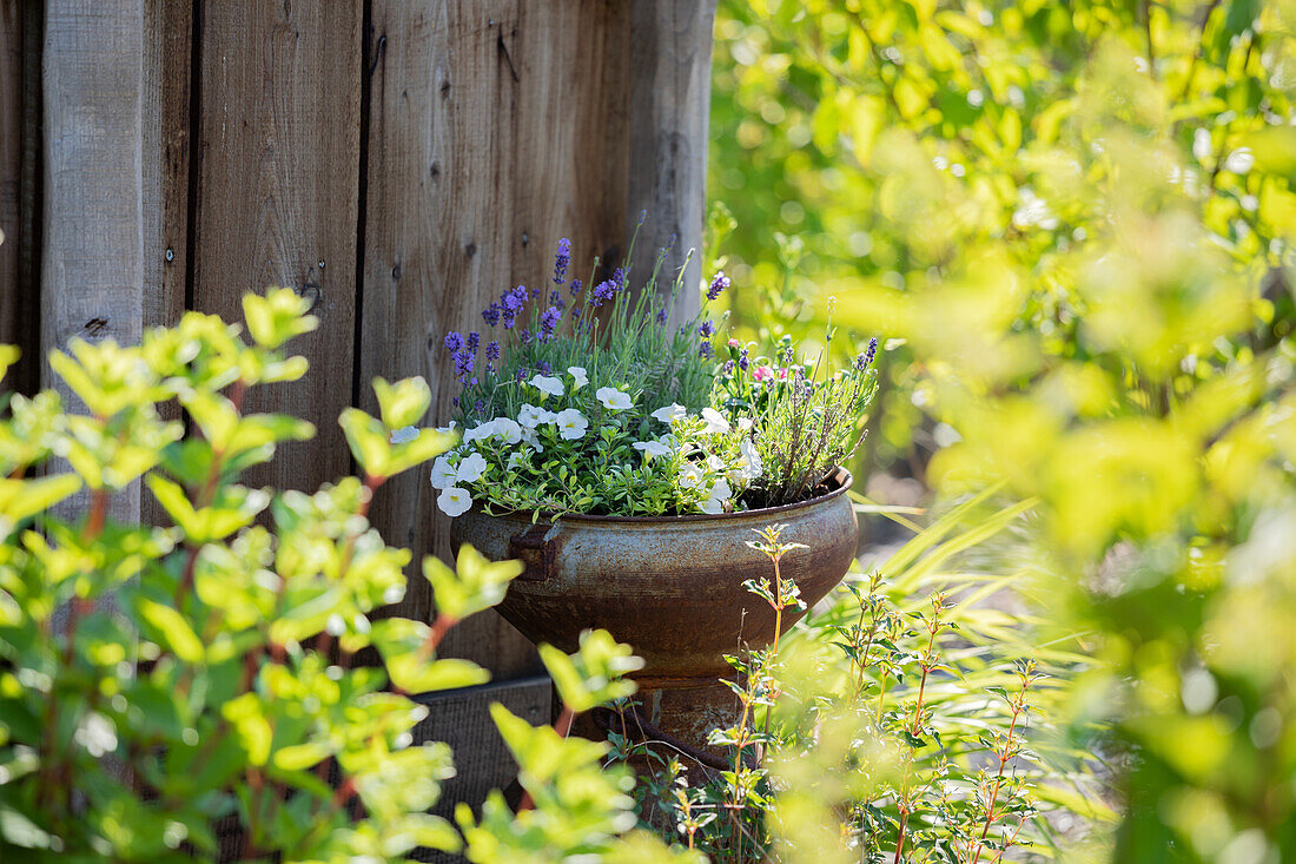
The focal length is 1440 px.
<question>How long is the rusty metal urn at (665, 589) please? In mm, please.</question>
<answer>367 millimeters.</answer>
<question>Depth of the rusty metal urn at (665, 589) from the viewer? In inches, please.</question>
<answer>That's 52.5 inches.</answer>
